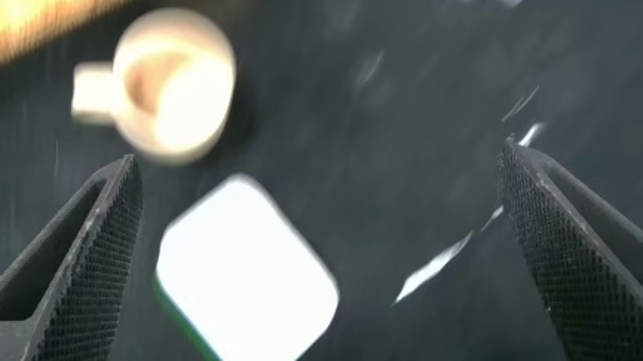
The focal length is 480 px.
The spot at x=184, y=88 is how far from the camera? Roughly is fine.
9 in.
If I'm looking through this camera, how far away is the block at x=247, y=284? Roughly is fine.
9 in.
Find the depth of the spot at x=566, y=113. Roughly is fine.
12 in.
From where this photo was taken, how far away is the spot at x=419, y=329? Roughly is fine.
11 in.
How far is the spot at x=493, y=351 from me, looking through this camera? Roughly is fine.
11 in.
